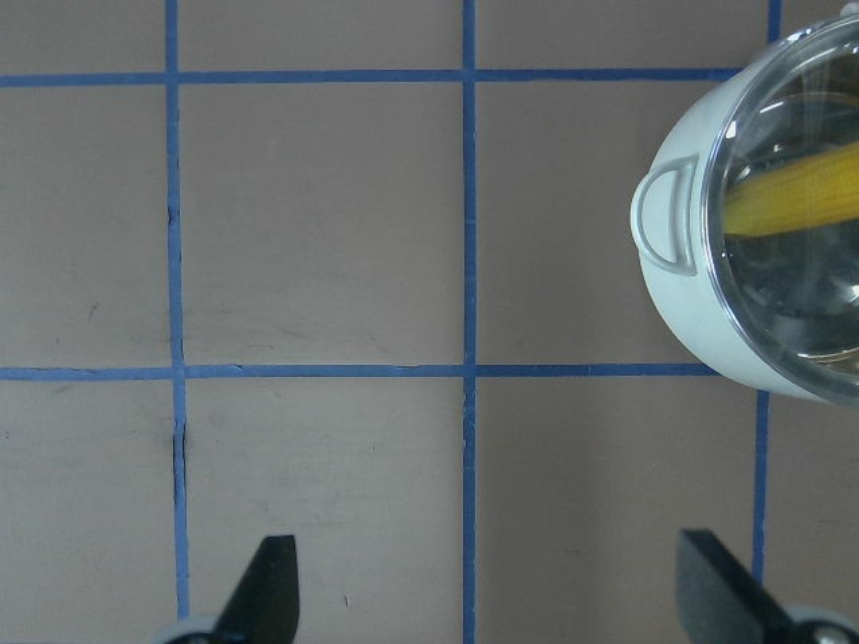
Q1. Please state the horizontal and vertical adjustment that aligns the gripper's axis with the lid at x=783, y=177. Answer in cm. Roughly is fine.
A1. Right: 23 centimetres / up: 13 centimetres.

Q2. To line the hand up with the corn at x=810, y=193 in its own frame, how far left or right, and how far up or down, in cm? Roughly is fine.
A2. Right: 24 centimetres / up: 12 centimetres.

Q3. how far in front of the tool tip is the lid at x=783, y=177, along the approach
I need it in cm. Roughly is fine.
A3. Approx. 28 centimetres.

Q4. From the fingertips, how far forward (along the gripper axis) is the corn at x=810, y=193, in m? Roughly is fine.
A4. Approx. 0.27 metres.

